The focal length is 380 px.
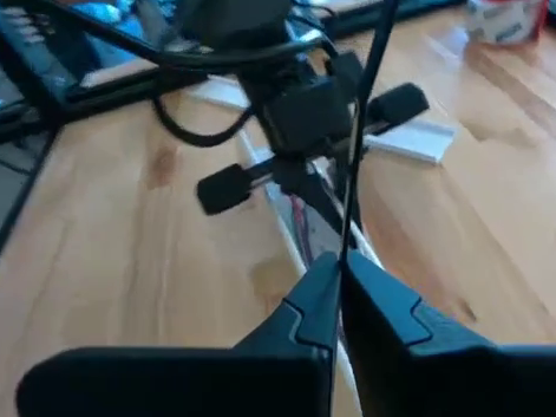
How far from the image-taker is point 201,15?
0.228 metres

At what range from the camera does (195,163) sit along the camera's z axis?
1.511 ft

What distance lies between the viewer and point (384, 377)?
0.210 ft

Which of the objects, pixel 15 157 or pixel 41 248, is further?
pixel 15 157

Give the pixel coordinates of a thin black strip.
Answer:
(360, 123)

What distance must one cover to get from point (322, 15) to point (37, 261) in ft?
1.743

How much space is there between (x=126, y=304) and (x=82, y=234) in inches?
5.03

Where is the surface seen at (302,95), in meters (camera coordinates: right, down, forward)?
(0.018, -0.078, 0.262)

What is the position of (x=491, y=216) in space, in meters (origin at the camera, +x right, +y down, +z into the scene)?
(0.178, 0.007, 0.299)

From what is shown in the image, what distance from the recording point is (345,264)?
9.2cm

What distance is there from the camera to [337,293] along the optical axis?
76 millimetres

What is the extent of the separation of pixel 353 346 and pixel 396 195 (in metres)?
0.279

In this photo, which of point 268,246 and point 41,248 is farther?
point 41,248

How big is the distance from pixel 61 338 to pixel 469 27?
1.893ft

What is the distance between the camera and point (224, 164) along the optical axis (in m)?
0.446

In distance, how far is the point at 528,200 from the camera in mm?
299

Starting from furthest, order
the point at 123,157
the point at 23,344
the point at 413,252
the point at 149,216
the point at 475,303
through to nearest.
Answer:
the point at 123,157
the point at 149,216
the point at 23,344
the point at 413,252
the point at 475,303

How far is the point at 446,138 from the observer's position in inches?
14.84
